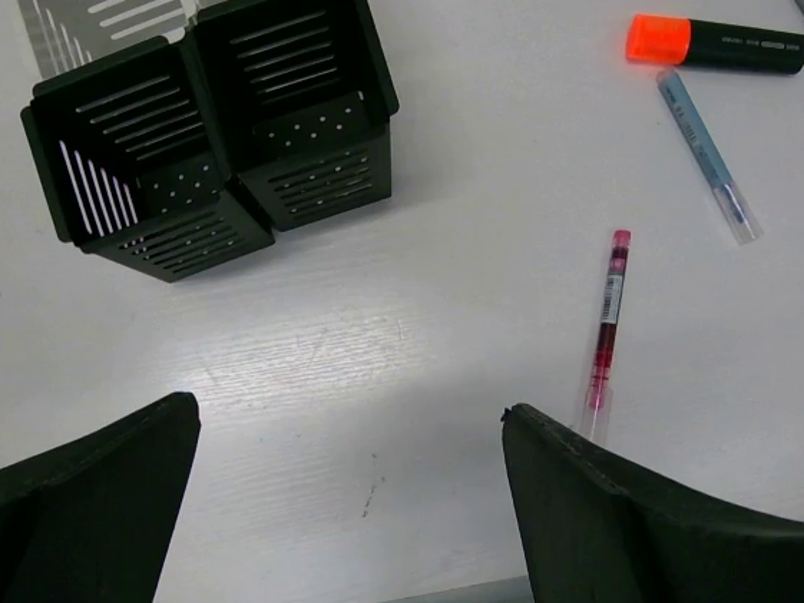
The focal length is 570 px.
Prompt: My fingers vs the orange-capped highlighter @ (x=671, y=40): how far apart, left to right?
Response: Probably 7.4 in right.

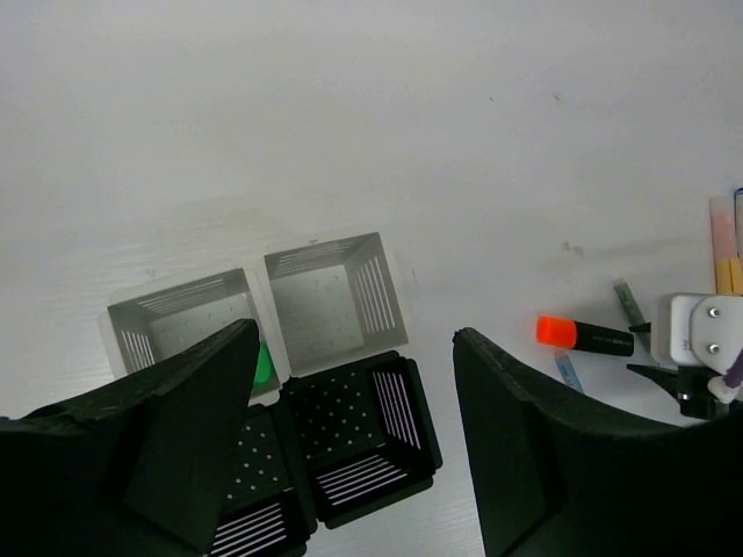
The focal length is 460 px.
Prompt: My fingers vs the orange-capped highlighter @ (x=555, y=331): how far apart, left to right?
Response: Probably 6.9 in right.

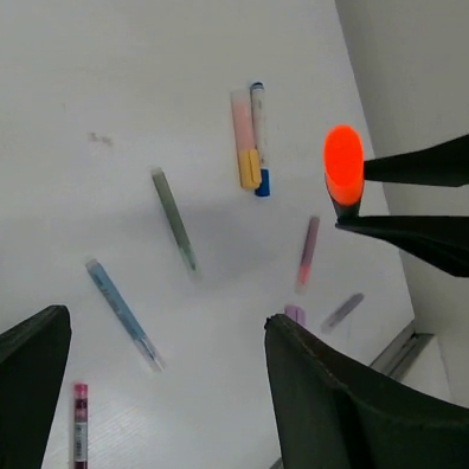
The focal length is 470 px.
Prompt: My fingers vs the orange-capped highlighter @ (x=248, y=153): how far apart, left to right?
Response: Probably 3.0 in right.

